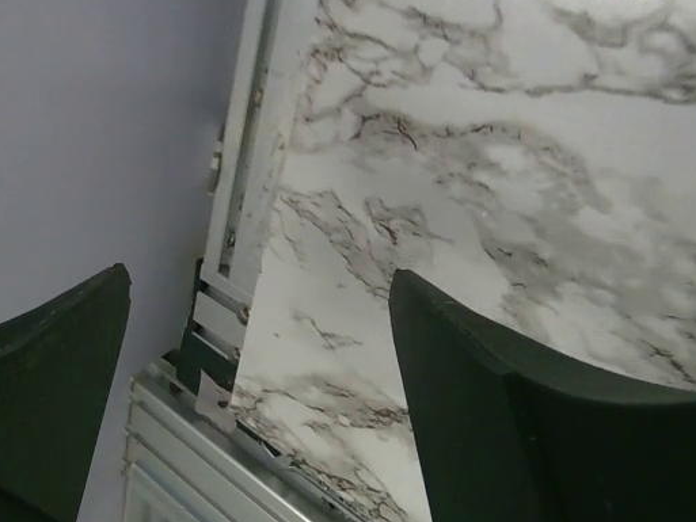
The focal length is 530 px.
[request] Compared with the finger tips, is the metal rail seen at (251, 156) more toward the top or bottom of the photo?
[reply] top
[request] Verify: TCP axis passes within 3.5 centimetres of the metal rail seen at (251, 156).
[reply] no
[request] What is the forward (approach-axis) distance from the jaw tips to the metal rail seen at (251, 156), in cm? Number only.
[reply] 11.2
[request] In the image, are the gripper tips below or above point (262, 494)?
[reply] above
